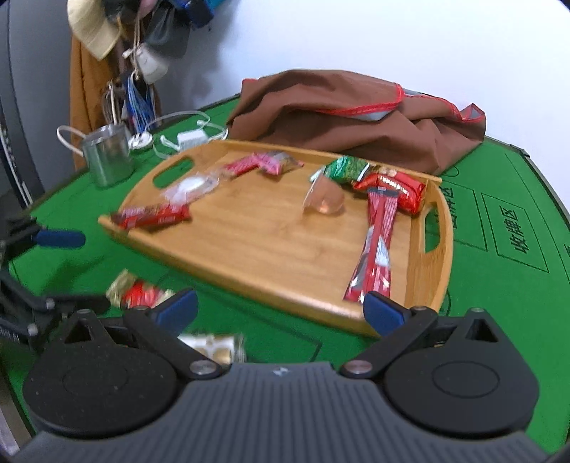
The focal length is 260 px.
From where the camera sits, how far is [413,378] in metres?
0.05

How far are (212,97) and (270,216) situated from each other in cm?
92.5

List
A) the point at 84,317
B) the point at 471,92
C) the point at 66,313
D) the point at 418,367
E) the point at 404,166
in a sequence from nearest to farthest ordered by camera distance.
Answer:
the point at 418,367, the point at 84,317, the point at 66,313, the point at 404,166, the point at 471,92

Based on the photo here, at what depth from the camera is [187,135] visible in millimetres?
467

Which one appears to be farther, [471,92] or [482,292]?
[471,92]

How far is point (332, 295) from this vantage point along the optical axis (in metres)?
0.21

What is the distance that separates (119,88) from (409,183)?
950 millimetres

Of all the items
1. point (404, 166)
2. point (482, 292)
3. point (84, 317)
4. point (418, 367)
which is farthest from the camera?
point (404, 166)

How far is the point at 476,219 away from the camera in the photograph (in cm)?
29.5

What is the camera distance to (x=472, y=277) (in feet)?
0.72

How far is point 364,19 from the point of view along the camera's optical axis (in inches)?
22.86

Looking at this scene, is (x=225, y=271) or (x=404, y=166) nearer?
(x=225, y=271)

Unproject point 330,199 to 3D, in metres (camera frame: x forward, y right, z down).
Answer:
(0.289, 0.054, -0.030)

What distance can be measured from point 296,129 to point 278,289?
28.3cm

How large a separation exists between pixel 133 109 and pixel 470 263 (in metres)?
0.97

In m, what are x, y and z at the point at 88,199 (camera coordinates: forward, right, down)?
(0.364, -0.327, -0.046)

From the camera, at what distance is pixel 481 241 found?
0.26m

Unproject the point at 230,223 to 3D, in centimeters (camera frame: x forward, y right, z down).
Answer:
(28.2, -5.5, -0.3)

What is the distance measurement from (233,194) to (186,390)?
0.29 meters

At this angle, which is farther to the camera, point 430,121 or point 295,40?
point 295,40

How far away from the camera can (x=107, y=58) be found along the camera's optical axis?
26.11 inches

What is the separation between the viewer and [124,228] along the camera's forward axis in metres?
0.24

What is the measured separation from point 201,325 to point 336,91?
389 mm
